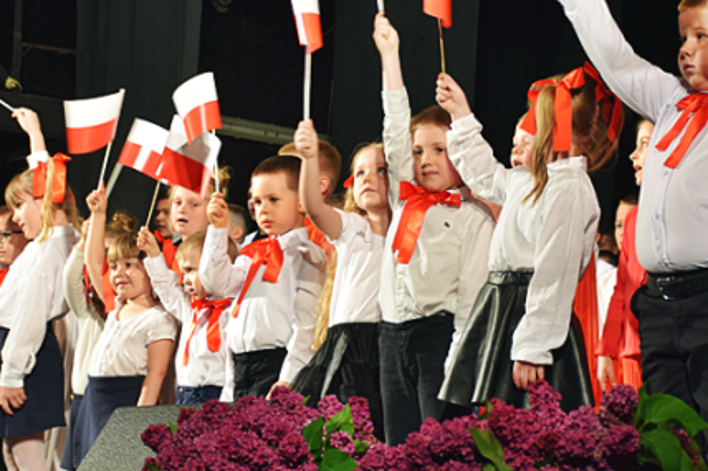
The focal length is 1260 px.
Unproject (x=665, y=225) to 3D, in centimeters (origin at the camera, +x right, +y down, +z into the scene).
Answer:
(68, -2, 272)

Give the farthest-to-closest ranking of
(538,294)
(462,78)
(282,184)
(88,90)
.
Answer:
(88,90)
(462,78)
(282,184)
(538,294)

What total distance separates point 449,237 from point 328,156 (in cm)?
132

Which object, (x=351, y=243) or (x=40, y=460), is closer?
(x=351, y=243)

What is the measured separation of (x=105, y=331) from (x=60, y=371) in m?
0.25

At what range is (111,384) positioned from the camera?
510 centimetres

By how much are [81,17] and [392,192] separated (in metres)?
3.78

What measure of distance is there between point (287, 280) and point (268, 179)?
39 centimetres

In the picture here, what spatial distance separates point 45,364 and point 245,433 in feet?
9.85

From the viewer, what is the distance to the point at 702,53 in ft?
9.44

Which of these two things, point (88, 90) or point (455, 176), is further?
point (88, 90)

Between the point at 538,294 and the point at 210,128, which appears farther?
the point at 210,128

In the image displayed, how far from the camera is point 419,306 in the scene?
357cm

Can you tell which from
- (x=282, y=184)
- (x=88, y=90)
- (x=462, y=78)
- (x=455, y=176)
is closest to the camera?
(x=455, y=176)

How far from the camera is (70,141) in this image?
5.90 meters

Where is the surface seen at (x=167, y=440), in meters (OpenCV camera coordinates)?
(-0.35, 0.38, 2.37)

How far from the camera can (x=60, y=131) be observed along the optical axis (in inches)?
315

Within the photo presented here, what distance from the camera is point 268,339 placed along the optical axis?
441 centimetres

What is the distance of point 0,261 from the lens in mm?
5681

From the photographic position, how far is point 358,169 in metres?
4.18

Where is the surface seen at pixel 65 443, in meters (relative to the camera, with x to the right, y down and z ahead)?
(-1.31, 0.95, 5.81)

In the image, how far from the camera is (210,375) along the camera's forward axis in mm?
4901

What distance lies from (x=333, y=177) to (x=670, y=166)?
7.30ft
